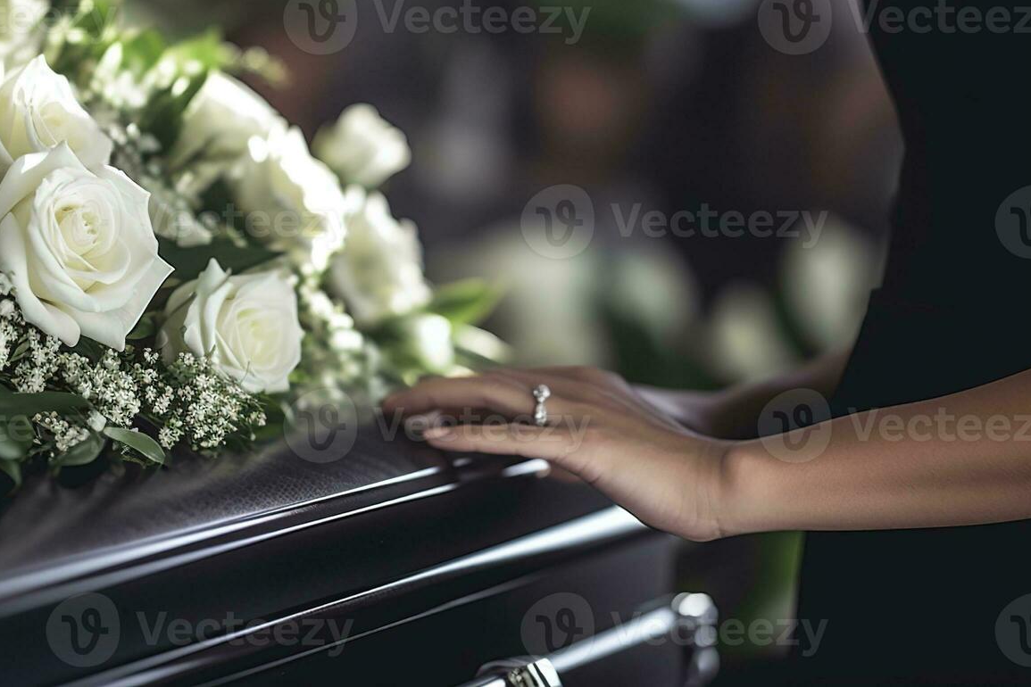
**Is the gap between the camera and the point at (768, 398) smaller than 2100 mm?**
yes

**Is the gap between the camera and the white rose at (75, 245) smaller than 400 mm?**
no

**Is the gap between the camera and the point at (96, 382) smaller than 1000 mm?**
yes

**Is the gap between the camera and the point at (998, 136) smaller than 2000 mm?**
yes

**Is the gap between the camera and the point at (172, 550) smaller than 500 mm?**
no

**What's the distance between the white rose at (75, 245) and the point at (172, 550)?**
It's about 5.9 in.

